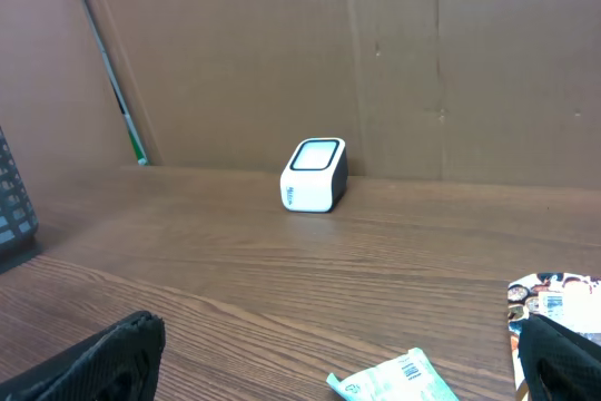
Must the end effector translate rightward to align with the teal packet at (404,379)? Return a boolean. true
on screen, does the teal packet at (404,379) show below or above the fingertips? below
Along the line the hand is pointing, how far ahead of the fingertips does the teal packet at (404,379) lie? approximately 11.5 centimeters
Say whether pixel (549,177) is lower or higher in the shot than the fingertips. higher
